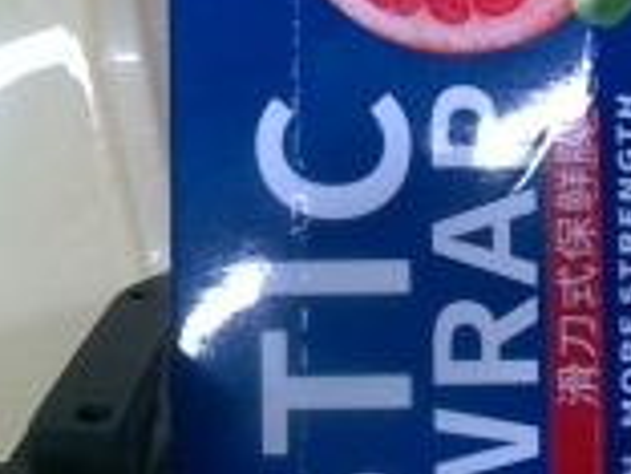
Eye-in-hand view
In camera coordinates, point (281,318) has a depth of 81mm.
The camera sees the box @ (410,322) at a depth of 81mm.
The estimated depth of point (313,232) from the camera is 82mm.
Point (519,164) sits 82mm from the camera.
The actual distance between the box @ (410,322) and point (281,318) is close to 12mm.
